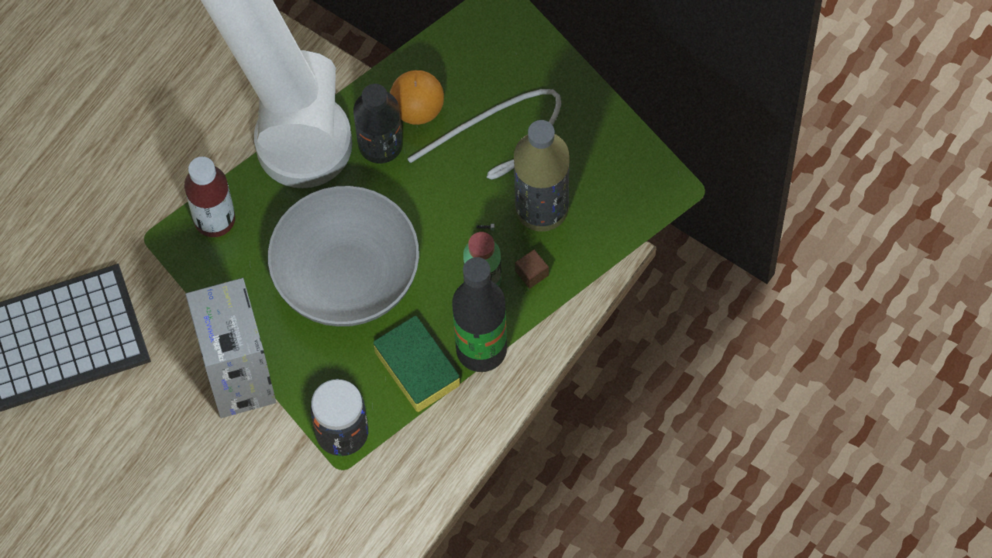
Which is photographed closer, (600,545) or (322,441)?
(322,441)

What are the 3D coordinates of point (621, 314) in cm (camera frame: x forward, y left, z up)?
(416.2, -18.0, -5.1)

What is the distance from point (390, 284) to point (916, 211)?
1.093 m

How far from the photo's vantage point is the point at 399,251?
3.426 metres

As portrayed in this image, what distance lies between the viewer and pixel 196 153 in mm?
3505

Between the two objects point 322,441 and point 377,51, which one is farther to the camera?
point 377,51

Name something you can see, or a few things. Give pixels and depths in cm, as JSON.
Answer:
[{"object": "cube", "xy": [532, 269], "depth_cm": 340.4}, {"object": "bottle", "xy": [541, 178], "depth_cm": 332.2}]

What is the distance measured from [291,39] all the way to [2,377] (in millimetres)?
529

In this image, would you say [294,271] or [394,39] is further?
[394,39]

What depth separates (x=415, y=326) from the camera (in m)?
3.374

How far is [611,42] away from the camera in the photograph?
3842mm

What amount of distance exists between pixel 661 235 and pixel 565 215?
77.6 centimetres

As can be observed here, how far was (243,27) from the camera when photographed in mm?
3161

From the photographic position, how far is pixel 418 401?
333.7 cm

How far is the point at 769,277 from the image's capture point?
13.639 ft

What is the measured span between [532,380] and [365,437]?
0.685 ft

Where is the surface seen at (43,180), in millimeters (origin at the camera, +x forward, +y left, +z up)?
(3494, 546, 118)

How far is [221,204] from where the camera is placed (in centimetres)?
338.9
